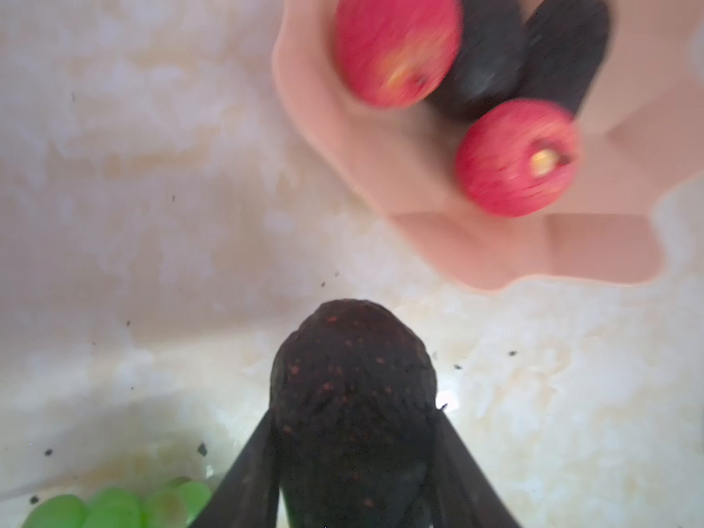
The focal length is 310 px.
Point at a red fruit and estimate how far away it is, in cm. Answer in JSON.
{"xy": [399, 15], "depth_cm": 12.1}
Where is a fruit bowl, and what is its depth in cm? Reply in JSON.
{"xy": [660, 128], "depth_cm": 18.2}
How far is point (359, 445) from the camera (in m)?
0.07
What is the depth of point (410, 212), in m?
0.15
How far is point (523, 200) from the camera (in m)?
0.15
